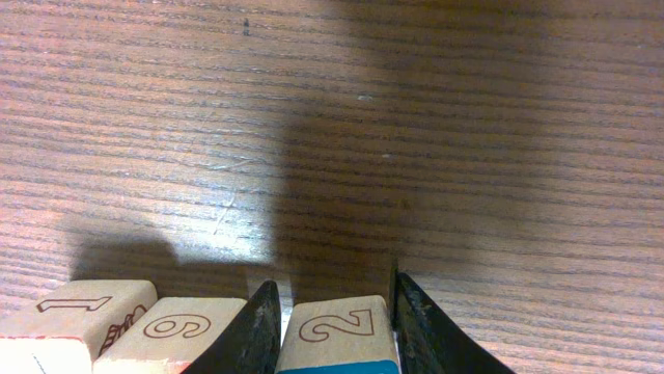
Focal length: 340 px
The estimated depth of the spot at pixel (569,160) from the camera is 10 cm.
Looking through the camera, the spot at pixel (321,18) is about 9 cm away.
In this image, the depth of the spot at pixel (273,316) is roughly 8 cm.
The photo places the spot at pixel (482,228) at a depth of 10 cm.
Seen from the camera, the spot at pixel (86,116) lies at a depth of 10 cm.
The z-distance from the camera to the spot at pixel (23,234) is 11 cm.
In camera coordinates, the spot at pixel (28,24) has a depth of 10 cm.
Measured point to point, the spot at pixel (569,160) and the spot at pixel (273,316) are 9 cm apart.
